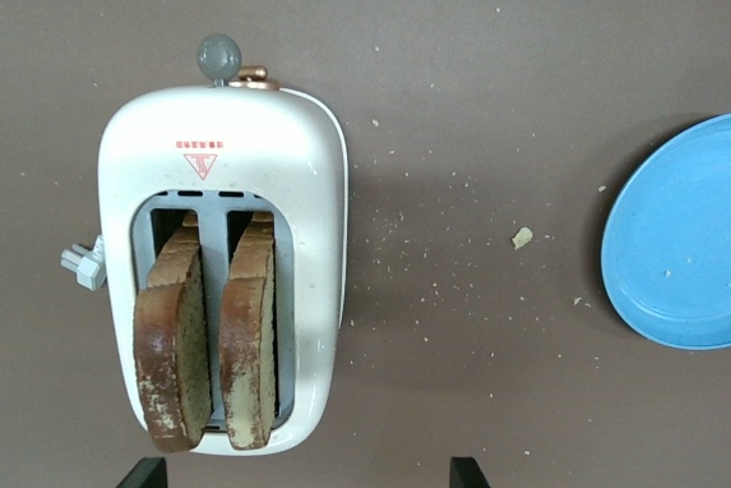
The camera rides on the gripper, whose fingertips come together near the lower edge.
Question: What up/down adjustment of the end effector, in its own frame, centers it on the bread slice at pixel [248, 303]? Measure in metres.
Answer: 0.048 metres up

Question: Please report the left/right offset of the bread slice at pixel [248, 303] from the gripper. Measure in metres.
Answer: 0.032 metres left

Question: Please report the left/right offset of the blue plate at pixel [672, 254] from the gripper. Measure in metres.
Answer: 0.295 metres right

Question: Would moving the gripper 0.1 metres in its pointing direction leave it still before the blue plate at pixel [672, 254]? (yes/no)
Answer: Yes

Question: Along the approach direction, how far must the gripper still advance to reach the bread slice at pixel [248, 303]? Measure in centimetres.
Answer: 6.3 centimetres

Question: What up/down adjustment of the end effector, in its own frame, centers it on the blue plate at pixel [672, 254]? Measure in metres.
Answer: 0.064 metres up

